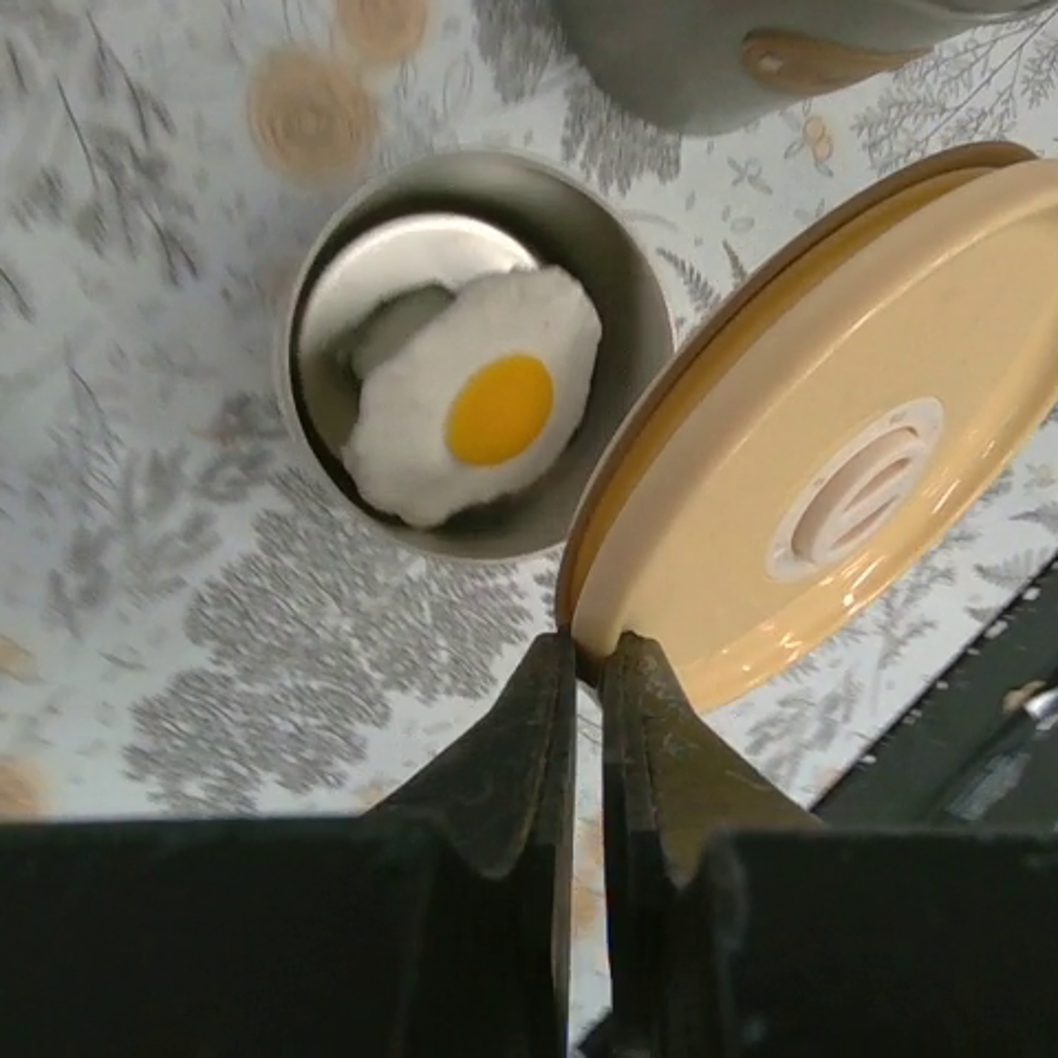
Operator: Panning a tight window horizontally from the round orange lid toward the egg at (472, 395): is that a pan to the left or right?
Robot: Left
Operator: If the picture were rotated 90 degrees to the right, would the egg at (472, 395) sit below or above the round orange lid?
Robot: Above
Operator: Sorting objects by depth in ascending order, with depth measured from the camera, which comes first, the egg at (472, 395) or the round orange lid?
Robot: The round orange lid
